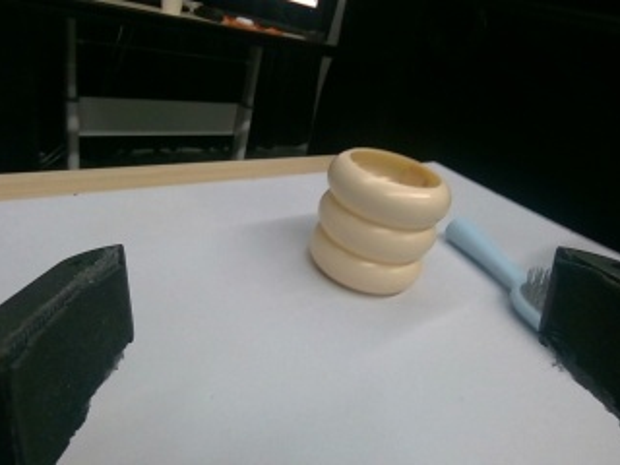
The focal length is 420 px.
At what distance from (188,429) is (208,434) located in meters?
0.011

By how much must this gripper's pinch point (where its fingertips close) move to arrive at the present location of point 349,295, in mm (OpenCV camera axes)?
(26, 45, 237)

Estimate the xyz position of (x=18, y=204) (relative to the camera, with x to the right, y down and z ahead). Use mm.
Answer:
(-245, -24, 344)

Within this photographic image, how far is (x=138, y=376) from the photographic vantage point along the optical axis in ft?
0.766

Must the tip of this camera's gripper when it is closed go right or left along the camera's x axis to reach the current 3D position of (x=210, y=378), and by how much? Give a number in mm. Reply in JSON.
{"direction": "left", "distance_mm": 65}

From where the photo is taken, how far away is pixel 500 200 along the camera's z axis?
66.5 centimetres

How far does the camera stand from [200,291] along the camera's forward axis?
12.17 inches

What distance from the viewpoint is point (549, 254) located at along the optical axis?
1.735 feet

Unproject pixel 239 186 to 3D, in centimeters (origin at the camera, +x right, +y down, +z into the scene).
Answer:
(-8.1, -5.2, 48.0)

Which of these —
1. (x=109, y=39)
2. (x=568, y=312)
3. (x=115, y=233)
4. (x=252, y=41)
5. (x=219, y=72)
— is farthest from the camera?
(x=219, y=72)

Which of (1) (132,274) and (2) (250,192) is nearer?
(1) (132,274)

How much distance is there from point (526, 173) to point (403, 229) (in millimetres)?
1217

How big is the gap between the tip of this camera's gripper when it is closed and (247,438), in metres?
0.151

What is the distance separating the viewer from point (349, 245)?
0.337 meters

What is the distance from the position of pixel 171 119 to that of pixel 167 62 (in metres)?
0.223

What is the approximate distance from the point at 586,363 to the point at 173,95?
1914 mm

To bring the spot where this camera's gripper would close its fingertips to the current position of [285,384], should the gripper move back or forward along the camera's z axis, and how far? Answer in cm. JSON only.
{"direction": "forward", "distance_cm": 14.2}

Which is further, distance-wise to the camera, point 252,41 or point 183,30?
point 252,41

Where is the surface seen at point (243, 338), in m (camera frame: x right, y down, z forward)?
(-0.045, 0.070, 0.280)

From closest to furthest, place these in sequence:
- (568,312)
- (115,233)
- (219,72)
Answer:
(568,312), (115,233), (219,72)

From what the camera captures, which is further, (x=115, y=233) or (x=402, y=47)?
(x=402, y=47)

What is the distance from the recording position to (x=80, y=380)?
0.220 feet

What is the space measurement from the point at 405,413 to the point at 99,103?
5.311ft

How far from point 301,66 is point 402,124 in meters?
0.936

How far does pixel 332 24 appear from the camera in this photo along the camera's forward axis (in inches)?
77.80

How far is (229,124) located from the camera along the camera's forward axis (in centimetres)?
191.6

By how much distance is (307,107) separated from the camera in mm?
2552
